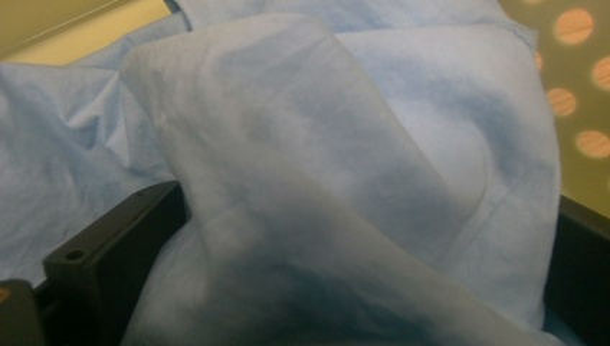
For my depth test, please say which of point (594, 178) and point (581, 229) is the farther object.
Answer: Point (594, 178)
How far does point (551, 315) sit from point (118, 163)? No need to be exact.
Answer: Around 12 cm
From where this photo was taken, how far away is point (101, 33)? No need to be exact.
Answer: Around 12 cm
